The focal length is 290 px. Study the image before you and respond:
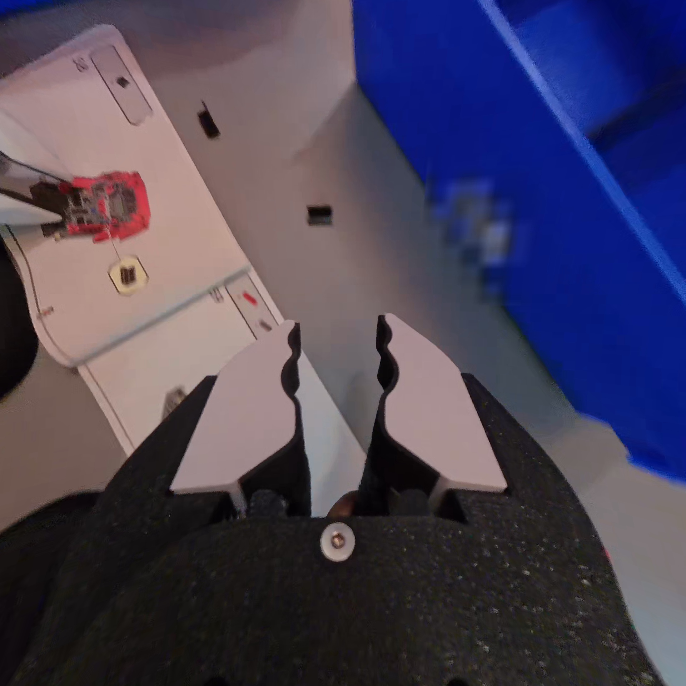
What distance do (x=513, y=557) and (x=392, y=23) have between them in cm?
19.7

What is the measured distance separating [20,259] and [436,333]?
270mm

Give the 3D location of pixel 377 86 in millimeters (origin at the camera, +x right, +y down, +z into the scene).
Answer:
(21, -152, 171)

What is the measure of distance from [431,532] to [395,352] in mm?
59

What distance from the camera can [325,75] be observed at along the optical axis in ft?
0.633

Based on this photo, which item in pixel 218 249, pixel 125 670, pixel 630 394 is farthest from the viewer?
pixel 218 249

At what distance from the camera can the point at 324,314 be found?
18.8 centimetres

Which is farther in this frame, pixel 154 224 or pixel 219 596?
pixel 154 224

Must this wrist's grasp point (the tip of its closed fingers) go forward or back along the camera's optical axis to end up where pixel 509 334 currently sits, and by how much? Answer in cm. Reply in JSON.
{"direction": "forward", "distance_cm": 4.5}

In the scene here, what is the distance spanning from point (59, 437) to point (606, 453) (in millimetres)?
349

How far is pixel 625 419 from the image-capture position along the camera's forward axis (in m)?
0.139

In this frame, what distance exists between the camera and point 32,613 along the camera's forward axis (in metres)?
0.159

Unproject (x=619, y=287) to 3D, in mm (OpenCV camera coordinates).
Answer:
(96, -20, 100)

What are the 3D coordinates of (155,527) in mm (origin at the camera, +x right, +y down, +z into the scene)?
(-36, 36, 55)

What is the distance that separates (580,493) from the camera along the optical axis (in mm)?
185

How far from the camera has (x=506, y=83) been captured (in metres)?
0.095

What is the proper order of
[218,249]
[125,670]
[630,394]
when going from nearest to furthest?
[125,670] < [630,394] < [218,249]

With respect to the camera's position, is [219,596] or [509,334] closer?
[219,596]

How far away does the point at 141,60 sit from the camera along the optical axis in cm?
19.1

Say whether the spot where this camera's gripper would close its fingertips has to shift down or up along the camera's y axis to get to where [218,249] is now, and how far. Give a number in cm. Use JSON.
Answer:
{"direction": "up", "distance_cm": 4.9}

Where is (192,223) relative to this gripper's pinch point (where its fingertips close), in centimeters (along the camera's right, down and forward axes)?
(-9.5, -6.7, 4.1)

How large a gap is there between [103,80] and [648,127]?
0.360 metres

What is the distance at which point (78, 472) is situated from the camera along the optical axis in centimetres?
18.1

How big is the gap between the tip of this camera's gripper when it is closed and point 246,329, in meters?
0.074

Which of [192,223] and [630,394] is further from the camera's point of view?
[192,223]

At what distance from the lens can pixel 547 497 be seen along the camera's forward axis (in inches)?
2.35

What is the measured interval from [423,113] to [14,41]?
274mm
